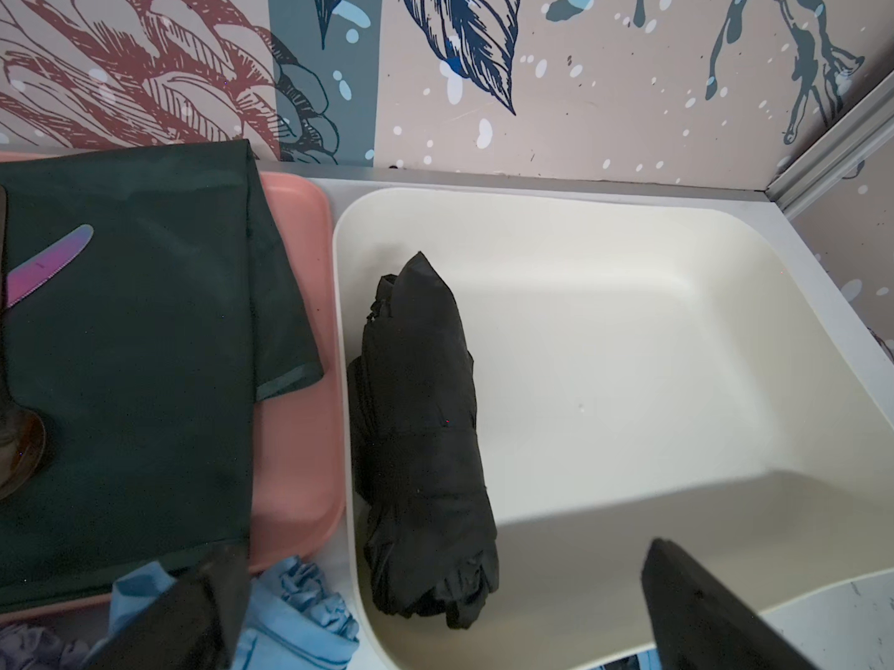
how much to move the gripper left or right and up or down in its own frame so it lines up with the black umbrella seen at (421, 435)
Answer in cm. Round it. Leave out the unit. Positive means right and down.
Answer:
(-1, 5)
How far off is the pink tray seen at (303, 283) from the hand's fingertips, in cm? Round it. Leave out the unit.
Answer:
25
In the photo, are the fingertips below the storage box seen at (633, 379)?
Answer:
yes
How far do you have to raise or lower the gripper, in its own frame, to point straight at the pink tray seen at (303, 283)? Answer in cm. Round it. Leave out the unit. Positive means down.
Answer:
3
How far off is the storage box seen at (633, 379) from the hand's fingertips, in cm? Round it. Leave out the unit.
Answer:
29
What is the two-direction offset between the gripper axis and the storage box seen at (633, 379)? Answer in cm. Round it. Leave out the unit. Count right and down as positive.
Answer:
(15, 11)
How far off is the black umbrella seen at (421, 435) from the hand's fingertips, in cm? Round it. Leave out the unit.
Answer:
12
